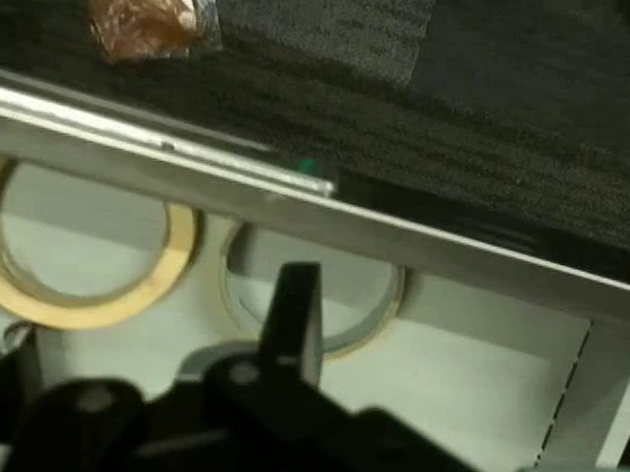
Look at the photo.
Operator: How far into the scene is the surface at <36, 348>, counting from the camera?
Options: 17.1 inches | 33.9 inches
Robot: 17.1 inches
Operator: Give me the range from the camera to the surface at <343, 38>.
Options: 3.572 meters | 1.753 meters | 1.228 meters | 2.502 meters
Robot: 1.228 meters
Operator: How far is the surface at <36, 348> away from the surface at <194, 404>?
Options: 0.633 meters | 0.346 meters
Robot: 0.346 meters
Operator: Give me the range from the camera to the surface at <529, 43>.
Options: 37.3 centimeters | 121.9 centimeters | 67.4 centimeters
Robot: 121.9 centimeters
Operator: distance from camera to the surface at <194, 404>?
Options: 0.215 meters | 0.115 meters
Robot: 0.115 meters
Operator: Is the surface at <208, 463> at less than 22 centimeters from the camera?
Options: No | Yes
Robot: Yes
